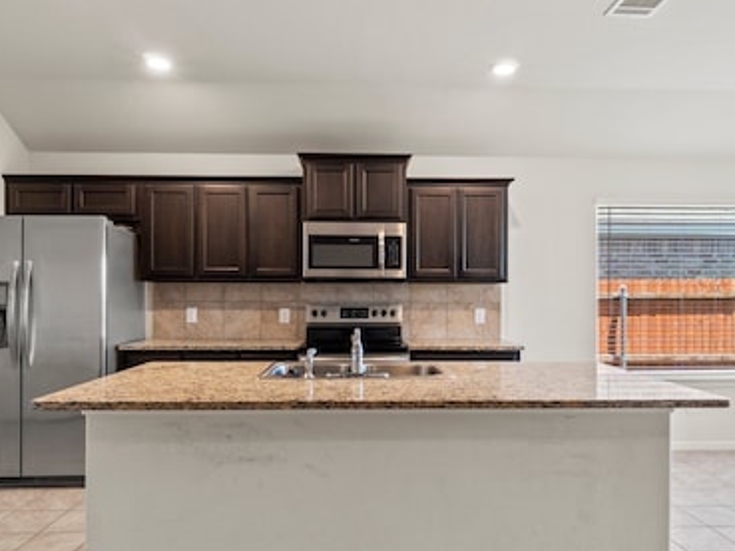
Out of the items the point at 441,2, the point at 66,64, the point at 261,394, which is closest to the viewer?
the point at 261,394

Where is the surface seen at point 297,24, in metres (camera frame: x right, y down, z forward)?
(-0.38, -1.35, 3.27)

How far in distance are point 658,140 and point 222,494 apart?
4.32m

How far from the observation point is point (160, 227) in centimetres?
458

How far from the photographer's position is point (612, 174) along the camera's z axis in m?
4.98

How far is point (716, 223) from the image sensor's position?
5064 millimetres

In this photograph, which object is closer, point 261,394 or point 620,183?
point 261,394

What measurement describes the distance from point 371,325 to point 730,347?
3099 mm

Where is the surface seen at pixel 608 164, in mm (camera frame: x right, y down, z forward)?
(2007, -920, 4980)

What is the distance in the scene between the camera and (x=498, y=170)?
4.97m

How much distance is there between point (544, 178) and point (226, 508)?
12.6ft

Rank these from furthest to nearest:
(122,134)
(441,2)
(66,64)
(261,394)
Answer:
(122,134) → (66,64) → (441,2) → (261,394)

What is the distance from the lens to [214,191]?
4585 mm

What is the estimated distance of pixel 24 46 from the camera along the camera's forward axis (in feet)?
11.8

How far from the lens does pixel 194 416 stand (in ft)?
7.01

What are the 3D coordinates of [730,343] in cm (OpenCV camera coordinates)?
(310, 59, 505)

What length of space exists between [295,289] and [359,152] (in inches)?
48.2

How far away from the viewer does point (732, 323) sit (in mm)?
5051

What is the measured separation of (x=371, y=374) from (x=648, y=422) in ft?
3.89

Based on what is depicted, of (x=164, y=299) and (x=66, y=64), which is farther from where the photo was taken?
(x=164, y=299)

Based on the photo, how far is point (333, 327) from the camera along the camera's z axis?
15.3 feet

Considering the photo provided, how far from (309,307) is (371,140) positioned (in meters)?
1.41

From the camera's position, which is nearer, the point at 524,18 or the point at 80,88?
the point at 524,18
